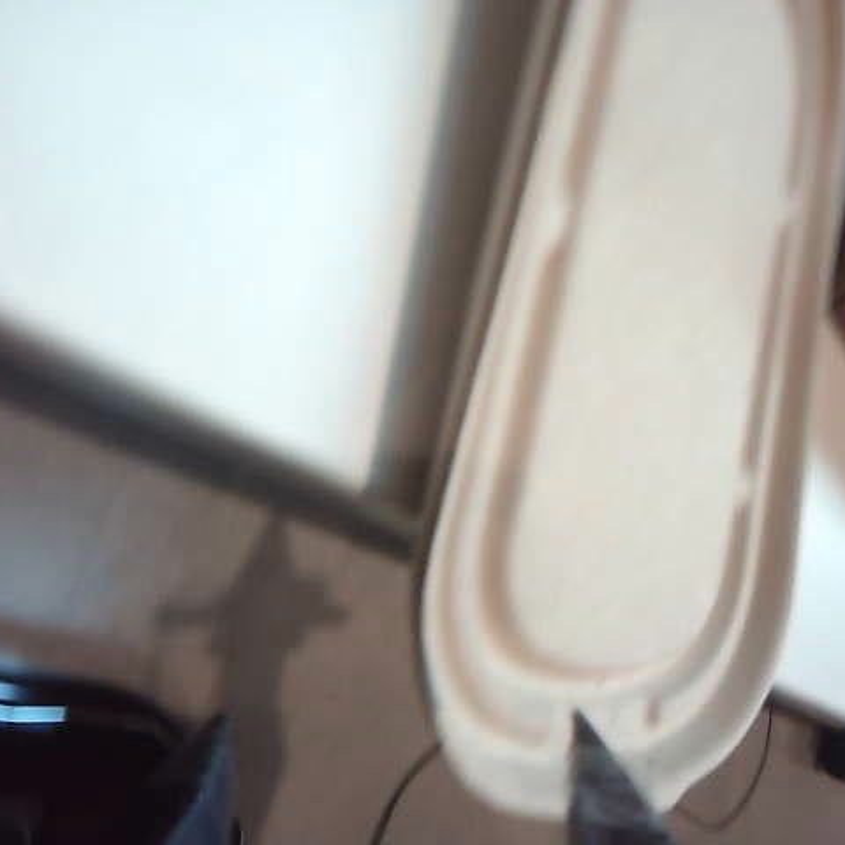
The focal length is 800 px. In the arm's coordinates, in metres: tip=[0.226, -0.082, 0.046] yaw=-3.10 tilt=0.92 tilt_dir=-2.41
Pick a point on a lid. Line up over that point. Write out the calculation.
Lid: pixel (641, 405)
Where the gripper would land: (266, 687)
Gap right in the image ≈ 0.079 m
Gap up in the image ≈ 0.044 m
Image right, in the arm's axes = (cos(yaw), sin(yaw)) = (cos(-3.10), sin(-3.10)) = (-0.999, -0.042)
Image up, in the arm's axes = (-sin(yaw), cos(yaw)) = (0.042, -0.999)
Move = gap right × image right + gap up × image up = 0.079 × (-0.999, -0.042) + 0.044 × (0.042, -0.999) = (-0.077, -0.047) m
Target = tip + move = (0.226, -0.082) + (-0.077, -0.047) = (0.149, -0.129) m
Length of the move = √((-0.077)² + (-0.047)²) = 0.090 m
Already lined up (within 0.02 m)? 0.090 ≥ 0.02, so no
